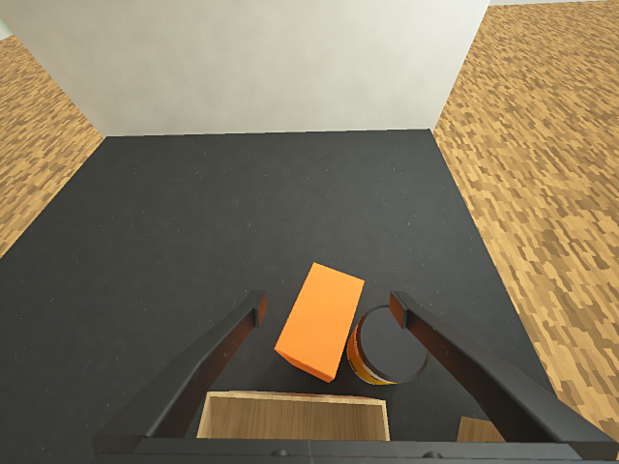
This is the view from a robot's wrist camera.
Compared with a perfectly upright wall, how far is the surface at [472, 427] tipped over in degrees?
~0°
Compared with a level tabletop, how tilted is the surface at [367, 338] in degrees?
~0°
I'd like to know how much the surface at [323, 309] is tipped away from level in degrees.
~0°
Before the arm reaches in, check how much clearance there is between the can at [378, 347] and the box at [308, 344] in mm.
~9 mm
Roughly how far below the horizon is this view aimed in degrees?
~56°
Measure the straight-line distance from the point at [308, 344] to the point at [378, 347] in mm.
~84 mm
